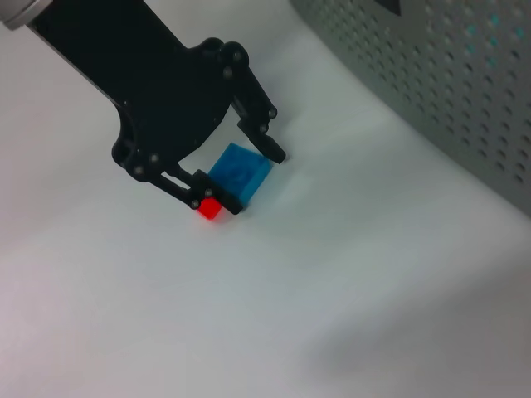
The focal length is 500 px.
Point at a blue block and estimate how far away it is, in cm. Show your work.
Location: (241, 170)
Edges: (227, 190), (252, 152)
Span in pixels = sqrt((252 - 227)^2 + (190 - 152)^2) = 45 px
Actual span: about 3.0 cm
Distance from the camera = focal length * actual span / span in pixels = 500 * 3.0 / 45 = 33.3 cm
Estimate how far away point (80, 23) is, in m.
0.193
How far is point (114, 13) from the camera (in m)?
0.198
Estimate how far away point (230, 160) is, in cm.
32.8
